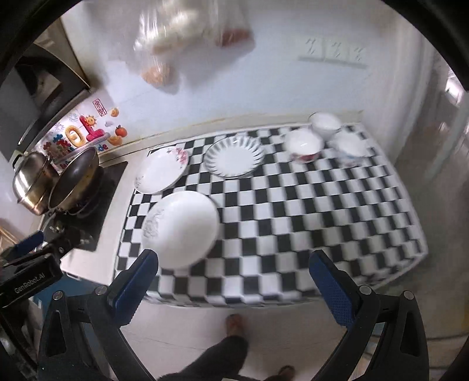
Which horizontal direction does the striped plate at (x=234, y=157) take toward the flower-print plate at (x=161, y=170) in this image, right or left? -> left
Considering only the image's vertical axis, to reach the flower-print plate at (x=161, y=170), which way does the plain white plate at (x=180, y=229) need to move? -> up
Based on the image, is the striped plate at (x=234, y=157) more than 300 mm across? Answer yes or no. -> no
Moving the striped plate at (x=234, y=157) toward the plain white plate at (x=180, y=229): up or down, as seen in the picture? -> down
